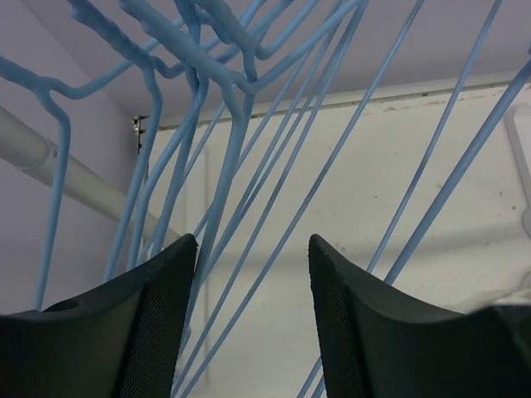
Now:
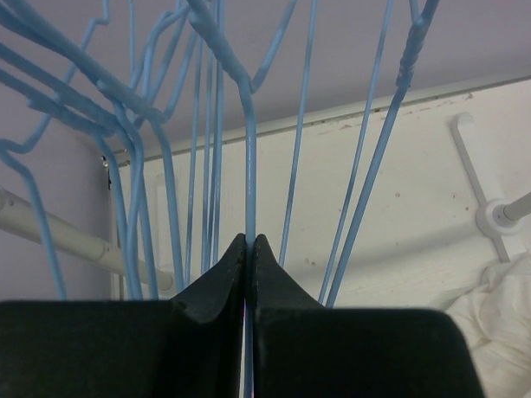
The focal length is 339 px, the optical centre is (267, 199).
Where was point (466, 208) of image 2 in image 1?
[513, 208]
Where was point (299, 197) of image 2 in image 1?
[334, 179]
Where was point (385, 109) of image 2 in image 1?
[435, 94]
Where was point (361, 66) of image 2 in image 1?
[417, 43]
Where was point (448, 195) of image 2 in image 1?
[494, 192]
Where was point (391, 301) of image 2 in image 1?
[422, 296]
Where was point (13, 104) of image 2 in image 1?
[50, 55]
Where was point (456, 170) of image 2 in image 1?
[505, 166]
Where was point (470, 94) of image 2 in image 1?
out of view
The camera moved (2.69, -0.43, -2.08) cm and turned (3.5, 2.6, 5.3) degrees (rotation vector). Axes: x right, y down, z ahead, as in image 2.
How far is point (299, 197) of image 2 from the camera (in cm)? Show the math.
In image 1: (334, 179)
Lens distortion: small
Corrected for the turn = (334, 179) rotated by (-3.5, -2.6, -5.3) degrees = (317, 194)
Disparity in x = 317 - 299 = 18 px
Pixels from centre = 317 - 267 = 50 px
Depth = (focal length * move right - pixels from centre * move ahead) / disparity = (339 * 2.69 - 50 * (-2.08)) / 18 = (911.91 - (-104)) / 18 = 1015.91 / 18 = 56.4 cm
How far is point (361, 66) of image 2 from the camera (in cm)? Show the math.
In image 1: (417, 43)
Lens distortion: small
Corrected for the turn = (417, 43) rotated by (-3.5, -2.6, -5.3) degrees = (382, 58)
Disparity in x = 382 - 361 = 21 px
Pixels from centre = 382 - 267 = 115 px
Depth = (focal length * move right - pixels from centre * move ahead) / disparity = (339 * 2.69 - 115 * (-2.08)) / 21 = (911.91 - (-239.2)) / 21 = 1151.11 / 21 = 54.8 cm
